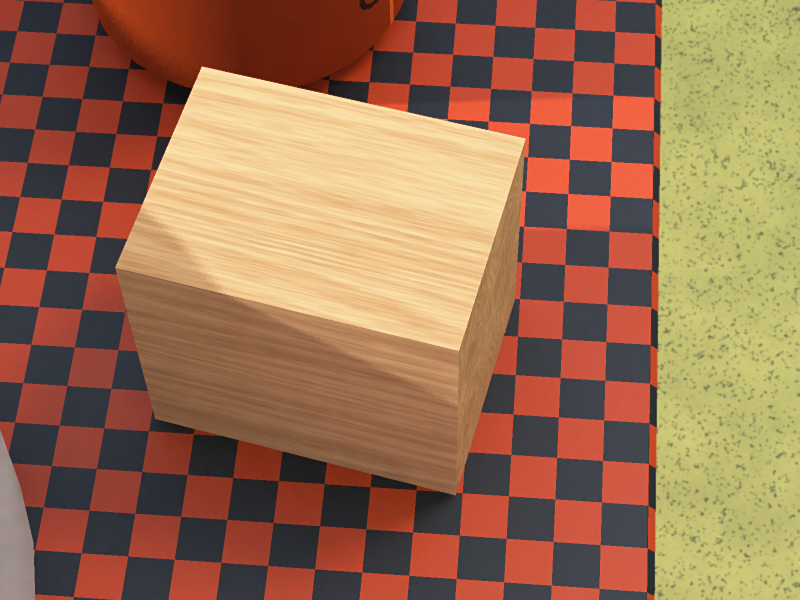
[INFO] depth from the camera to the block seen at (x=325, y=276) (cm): 38.3
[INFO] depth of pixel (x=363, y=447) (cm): 42.2
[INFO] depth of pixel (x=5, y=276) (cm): 46.1
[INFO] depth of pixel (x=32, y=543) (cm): 42.3
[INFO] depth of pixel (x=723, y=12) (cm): 157.9
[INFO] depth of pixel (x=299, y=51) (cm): 47.1
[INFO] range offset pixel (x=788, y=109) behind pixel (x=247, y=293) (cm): 114.5
